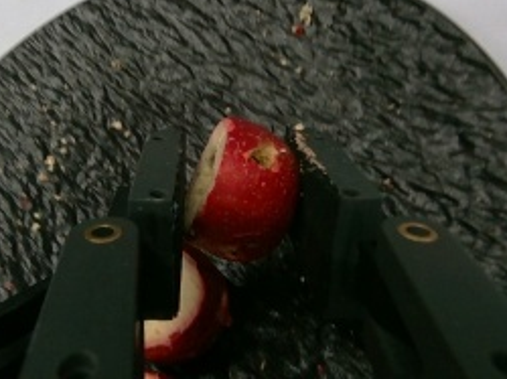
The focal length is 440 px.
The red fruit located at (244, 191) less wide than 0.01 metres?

No.

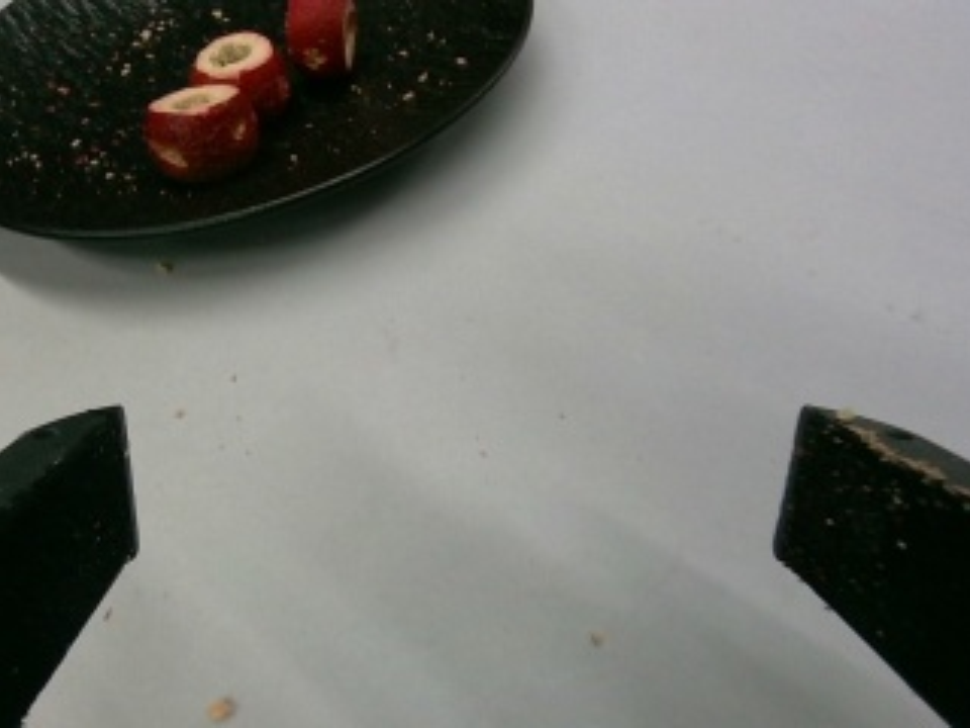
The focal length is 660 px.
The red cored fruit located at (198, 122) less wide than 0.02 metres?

No.

